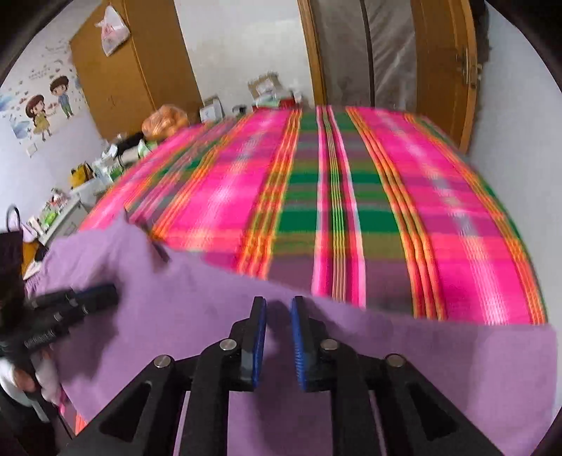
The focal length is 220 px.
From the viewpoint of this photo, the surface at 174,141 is 527 millimetres away.
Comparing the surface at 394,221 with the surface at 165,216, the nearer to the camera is the surface at 394,221.
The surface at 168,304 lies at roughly 150 millimetres from the camera.
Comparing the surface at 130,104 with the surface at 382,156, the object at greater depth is the surface at 130,104.
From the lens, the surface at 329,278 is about 155 millimetres away.
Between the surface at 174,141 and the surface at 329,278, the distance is 609 millimetres.
